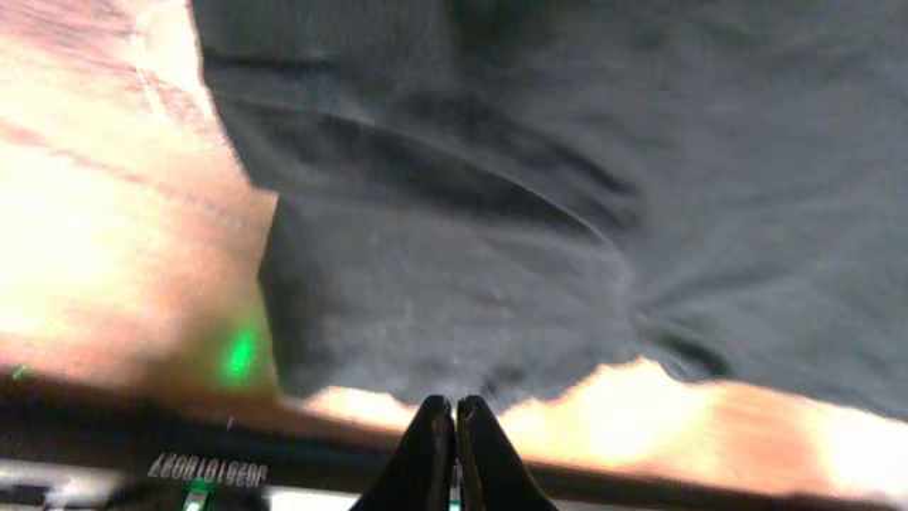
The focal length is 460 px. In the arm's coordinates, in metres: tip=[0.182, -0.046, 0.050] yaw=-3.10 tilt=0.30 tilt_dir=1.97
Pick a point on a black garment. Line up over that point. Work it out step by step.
Black garment: at (588, 179)
Where the gripper would land: (433, 227)
Error right in the image ≈ 0.047 m
Error up in the image ≈ 0.015 m
Image right, in the arm's axes = (cos(yaw), sin(yaw)) = (cos(-3.10), sin(-3.10)) = (-0.999, -0.042)
Image up, in the arm's axes = (-sin(yaw), cos(yaw)) = (0.042, -0.999)
Move = error right × image right + error up × image up = 0.047 × (-0.999, -0.042) + 0.015 × (0.042, -0.999) = (-0.046, -0.017) m
Goal = tip + move = (0.182, -0.046) + (-0.046, -0.017) = (0.136, -0.063) m
Length of the move = √((-0.046)² + (-0.017)²) = 0.049 m
Lined up already (within 0.02 m)? 0.049 ≥ 0.02, so no
